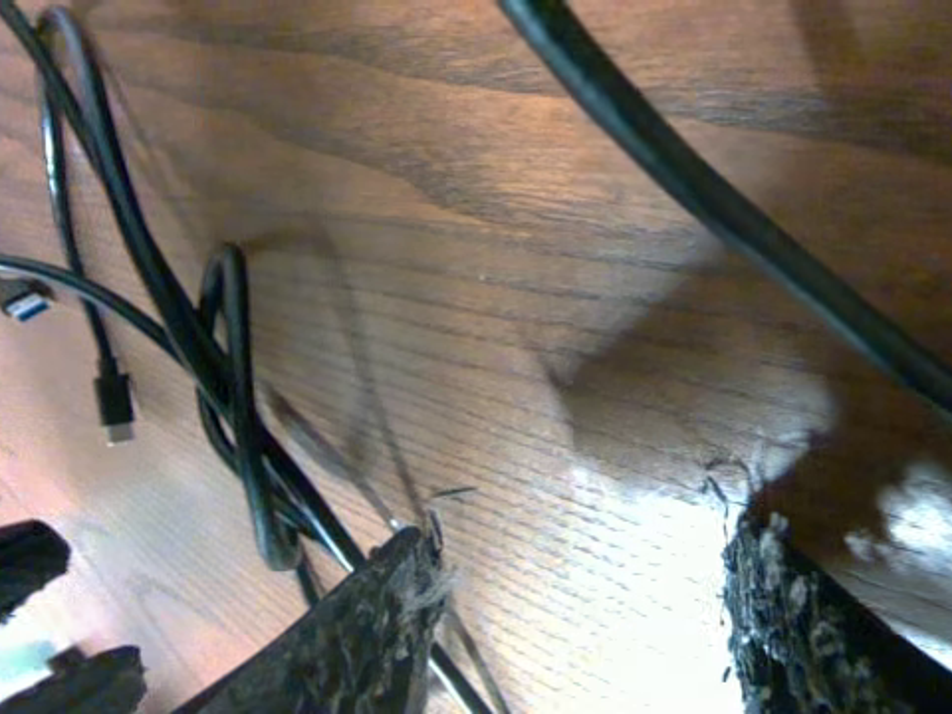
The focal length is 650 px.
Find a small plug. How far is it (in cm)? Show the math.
Pixel: (112, 385)
Endpoints: (109, 364), (121, 441)
Size in pixels = √((121 − 109)² + (441 − 364)²) = 78 px
Actual size ≈ 3.0 cm
Distance = focal length × actual size / size in pixels = 650 × 3.0 / 78 = 25.0 cm
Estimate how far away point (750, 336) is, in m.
0.085
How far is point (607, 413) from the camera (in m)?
0.104
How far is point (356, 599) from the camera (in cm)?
6.9
